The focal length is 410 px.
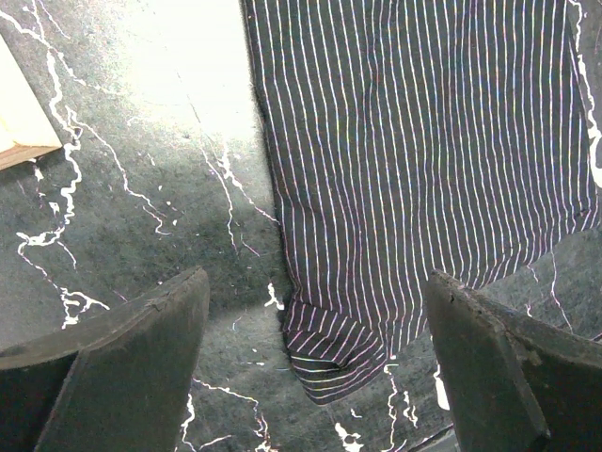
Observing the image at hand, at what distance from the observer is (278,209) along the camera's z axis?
0.651ft

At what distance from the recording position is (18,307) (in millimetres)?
181

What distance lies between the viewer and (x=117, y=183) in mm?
180

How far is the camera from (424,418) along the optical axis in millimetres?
244

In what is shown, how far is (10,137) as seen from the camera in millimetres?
126

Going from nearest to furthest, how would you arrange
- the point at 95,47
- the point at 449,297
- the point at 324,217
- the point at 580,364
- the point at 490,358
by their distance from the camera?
the point at 580,364, the point at 490,358, the point at 449,297, the point at 95,47, the point at 324,217

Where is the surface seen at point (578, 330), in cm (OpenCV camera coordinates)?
(18.7, 7.0, 26.1)

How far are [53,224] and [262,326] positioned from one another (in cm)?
10.5

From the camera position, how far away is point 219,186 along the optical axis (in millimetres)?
190

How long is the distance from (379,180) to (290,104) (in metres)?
0.06

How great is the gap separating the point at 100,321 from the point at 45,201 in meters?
0.10

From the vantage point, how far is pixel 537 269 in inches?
9.56

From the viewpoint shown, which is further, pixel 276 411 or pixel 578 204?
pixel 578 204

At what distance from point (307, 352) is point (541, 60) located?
204 mm

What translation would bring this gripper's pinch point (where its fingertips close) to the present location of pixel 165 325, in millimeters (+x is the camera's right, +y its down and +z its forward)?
(-41, 7, -40)

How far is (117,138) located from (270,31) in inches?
3.21

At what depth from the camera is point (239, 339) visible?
0.21 m

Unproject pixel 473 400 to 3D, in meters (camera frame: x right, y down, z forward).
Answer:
(0.044, 0.044, 0.099)

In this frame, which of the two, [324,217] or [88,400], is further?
[324,217]

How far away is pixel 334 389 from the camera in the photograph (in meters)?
0.23

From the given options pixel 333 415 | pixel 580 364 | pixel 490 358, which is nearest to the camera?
pixel 580 364

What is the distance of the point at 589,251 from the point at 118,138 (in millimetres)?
279

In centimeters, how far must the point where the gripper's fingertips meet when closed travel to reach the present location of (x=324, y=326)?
7.6

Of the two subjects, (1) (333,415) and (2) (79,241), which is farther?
(1) (333,415)

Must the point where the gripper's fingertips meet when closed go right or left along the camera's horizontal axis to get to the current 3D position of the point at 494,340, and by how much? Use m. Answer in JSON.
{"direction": "right", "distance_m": 0.037}

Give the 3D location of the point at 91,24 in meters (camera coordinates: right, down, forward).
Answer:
(-0.084, -0.081, 0.167)

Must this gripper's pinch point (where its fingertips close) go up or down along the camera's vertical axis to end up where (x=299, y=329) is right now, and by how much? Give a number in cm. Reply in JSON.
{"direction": "down", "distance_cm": 3.5}
